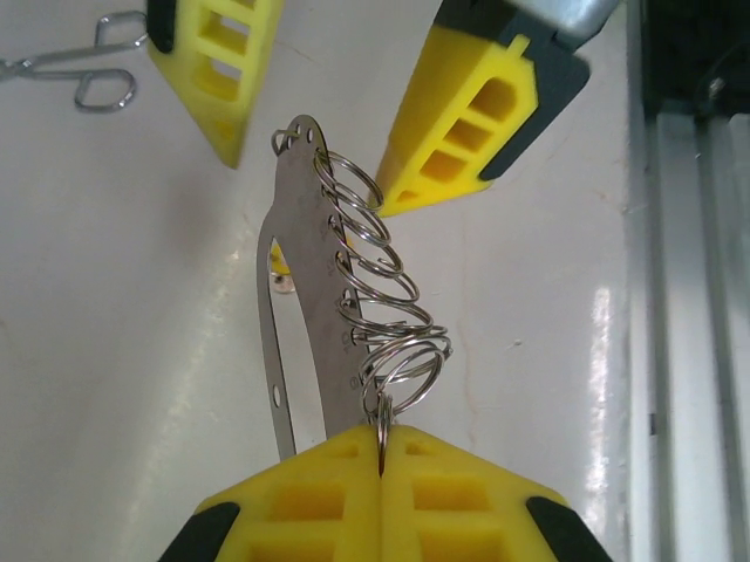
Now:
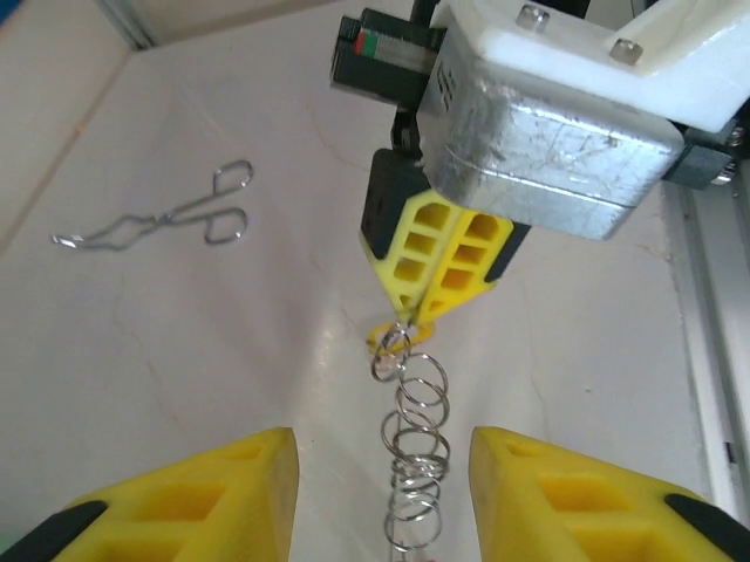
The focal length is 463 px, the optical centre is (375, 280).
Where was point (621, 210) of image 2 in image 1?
moved
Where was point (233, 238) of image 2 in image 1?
[115, 107]
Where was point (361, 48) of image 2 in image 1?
moved
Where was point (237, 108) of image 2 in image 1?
out of view
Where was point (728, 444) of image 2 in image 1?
[652, 415]
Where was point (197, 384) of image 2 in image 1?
[39, 283]
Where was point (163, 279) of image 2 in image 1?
[9, 144]
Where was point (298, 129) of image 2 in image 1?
out of view
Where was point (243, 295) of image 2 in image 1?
[117, 180]
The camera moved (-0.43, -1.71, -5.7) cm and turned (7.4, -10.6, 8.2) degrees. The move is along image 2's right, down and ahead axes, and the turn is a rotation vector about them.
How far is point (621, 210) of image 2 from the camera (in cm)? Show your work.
In image 1: it moved, so can't triangulate
Depth ≈ 8.7 cm
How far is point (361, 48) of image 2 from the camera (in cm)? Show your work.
In image 1: it moved, so can't triangulate
Depth ≈ 12.7 cm
